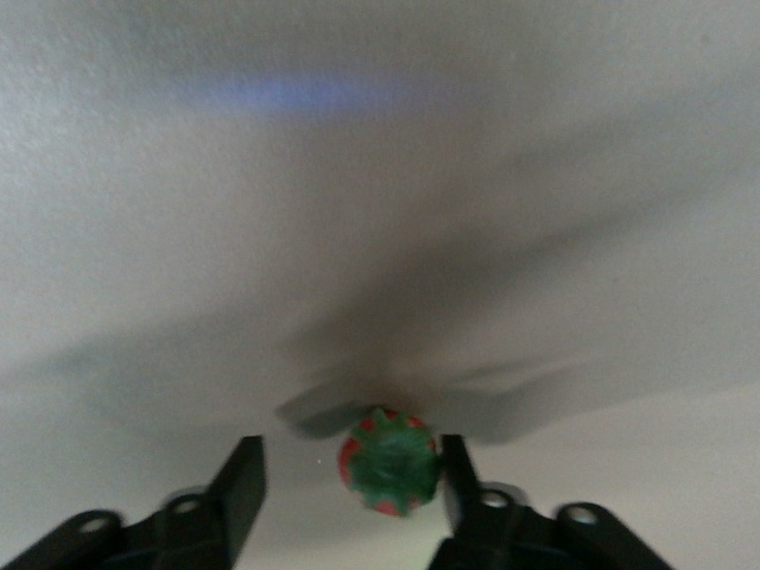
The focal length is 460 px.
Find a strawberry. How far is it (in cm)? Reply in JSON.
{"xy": [388, 463], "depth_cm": 14.0}
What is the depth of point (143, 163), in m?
0.104
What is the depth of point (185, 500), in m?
0.113
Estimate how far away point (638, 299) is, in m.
0.121
